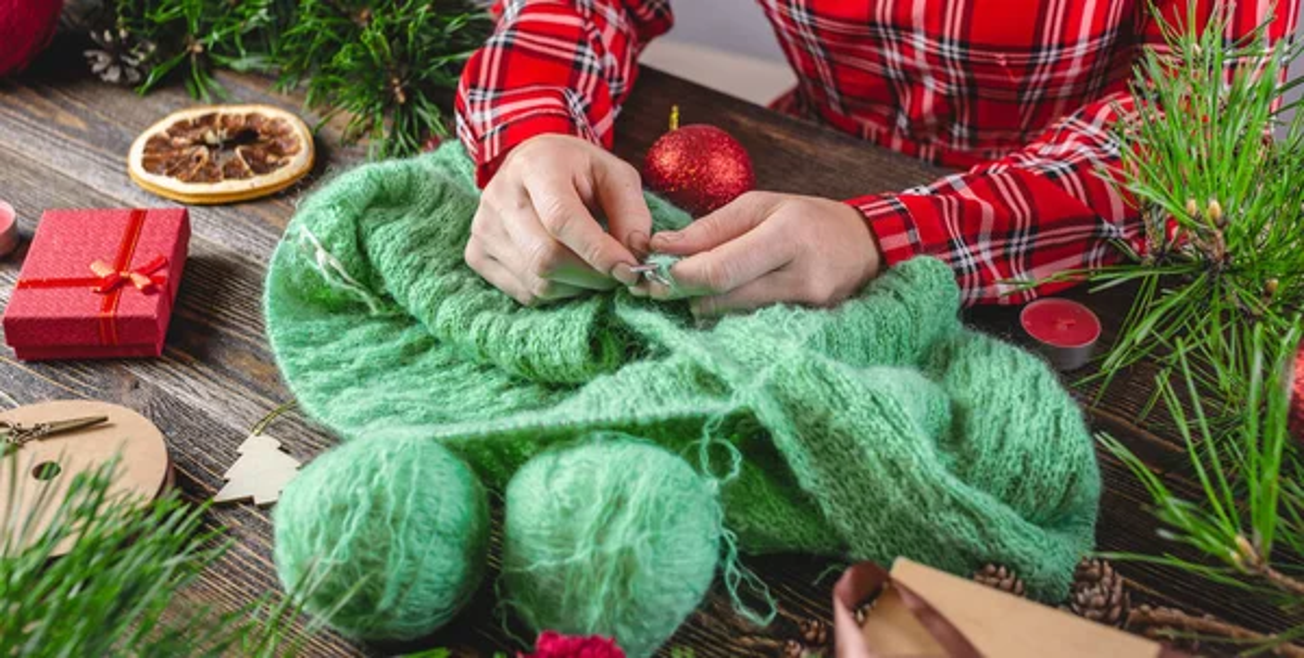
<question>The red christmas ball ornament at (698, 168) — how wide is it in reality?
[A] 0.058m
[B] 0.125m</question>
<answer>[A]</answer>
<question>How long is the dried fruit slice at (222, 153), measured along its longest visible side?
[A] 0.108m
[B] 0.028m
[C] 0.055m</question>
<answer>[A]</answer>
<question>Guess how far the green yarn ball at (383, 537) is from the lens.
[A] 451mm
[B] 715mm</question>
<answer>[B]</answer>
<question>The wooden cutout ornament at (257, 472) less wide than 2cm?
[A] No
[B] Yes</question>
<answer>[A]</answer>
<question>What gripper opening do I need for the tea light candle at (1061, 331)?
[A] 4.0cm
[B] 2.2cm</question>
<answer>[A]</answer>
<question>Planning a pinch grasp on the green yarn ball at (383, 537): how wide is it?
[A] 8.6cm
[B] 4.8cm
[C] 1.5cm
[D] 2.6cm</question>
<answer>[A]</answer>
